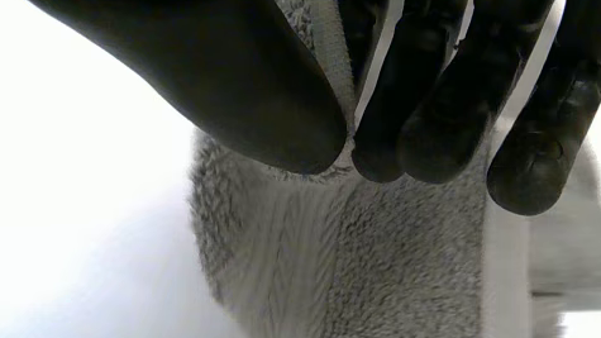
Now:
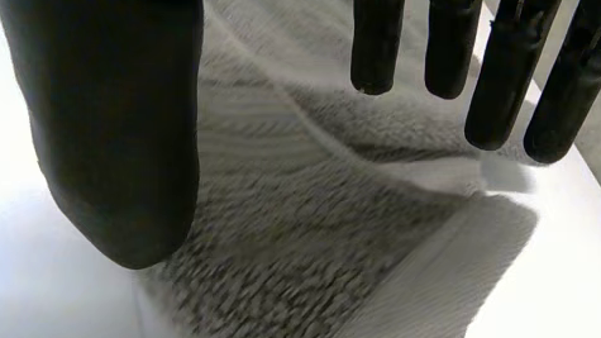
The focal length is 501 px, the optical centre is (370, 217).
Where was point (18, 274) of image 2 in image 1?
[153, 335]
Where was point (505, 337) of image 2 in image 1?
out of view
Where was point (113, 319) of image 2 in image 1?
out of view
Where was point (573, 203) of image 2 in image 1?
out of view
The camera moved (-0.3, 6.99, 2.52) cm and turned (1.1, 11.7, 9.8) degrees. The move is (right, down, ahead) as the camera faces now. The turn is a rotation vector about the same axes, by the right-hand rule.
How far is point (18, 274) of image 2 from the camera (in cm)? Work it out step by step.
Match in image 1: (153, 335)
Lens distortion: small
With the camera's turn undone = (153, 335) rotated by (-1.1, -11.7, -9.8) degrees = (45, 409)
Shift in y = 409 - 274 = 135 px
Pixels from centre = 409 - 217 = 192 px
Depth = (focal length * move down - pixels from centre * move ahead) / shift = (501 * 6.99 - 192 * 2.52) / 135 = (3501.99 - 483.84) / 135 = 3018.15 / 135 = 22.4 cm
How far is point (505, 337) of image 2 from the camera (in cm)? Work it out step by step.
Match in image 1: out of view, so can't triangulate
Depth by eye: about 36.0 cm
